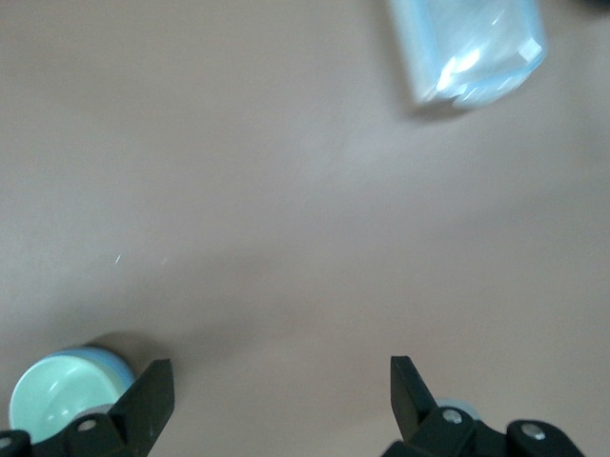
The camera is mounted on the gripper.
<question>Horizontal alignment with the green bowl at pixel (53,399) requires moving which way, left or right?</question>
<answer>left</answer>
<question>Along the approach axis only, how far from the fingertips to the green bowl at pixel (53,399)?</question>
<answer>24.3 cm</answer>
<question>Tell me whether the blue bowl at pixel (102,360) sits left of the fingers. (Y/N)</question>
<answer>Y</answer>
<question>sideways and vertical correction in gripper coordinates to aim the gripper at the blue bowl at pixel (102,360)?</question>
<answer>22.6 cm to the left, 12.3 cm down</answer>
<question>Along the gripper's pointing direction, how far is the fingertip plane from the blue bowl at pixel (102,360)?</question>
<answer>25.3 cm</answer>
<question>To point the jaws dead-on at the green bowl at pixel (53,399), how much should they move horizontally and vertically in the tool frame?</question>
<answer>28.0 cm to the left, 16.5 cm down</answer>
